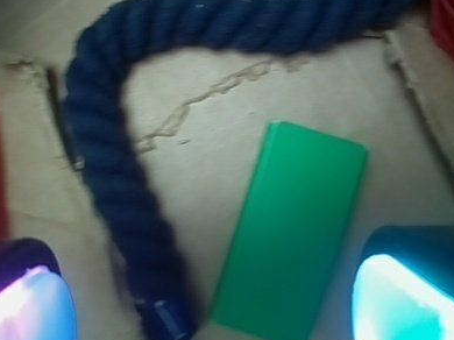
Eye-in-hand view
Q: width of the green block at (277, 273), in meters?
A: 0.028 meters
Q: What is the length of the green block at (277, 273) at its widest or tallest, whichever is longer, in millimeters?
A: 60 millimeters
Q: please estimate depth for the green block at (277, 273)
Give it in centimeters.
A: 10.8 centimeters
